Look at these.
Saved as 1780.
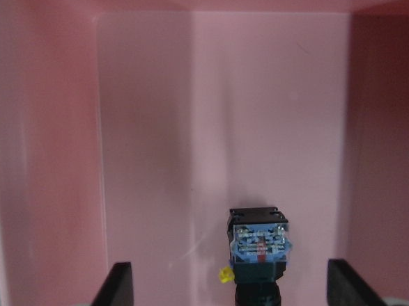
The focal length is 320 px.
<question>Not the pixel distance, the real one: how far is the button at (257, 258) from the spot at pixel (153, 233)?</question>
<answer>approximately 7.1cm</answer>
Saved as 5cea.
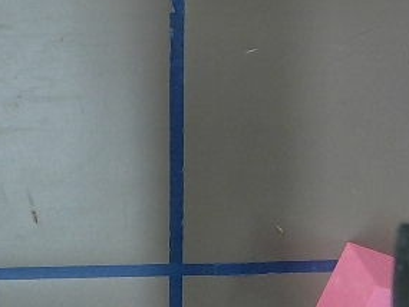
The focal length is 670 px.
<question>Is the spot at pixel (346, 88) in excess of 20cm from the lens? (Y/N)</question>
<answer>Y</answer>
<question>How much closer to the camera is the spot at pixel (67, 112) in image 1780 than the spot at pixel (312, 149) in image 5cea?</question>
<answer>32.1cm</answer>
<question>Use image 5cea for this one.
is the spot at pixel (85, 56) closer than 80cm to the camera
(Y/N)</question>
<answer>Y</answer>
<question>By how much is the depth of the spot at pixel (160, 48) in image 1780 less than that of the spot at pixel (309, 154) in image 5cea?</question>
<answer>29.4cm</answer>
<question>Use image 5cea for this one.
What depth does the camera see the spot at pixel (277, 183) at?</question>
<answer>approximately 49.2cm</answer>
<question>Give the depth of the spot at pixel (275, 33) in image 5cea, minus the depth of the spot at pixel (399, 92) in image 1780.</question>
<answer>25.4cm</answer>
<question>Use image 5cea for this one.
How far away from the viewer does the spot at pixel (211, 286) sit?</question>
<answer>approximately 51.4cm</answer>
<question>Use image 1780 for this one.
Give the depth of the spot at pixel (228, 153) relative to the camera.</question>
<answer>approximately 20.6cm</answer>
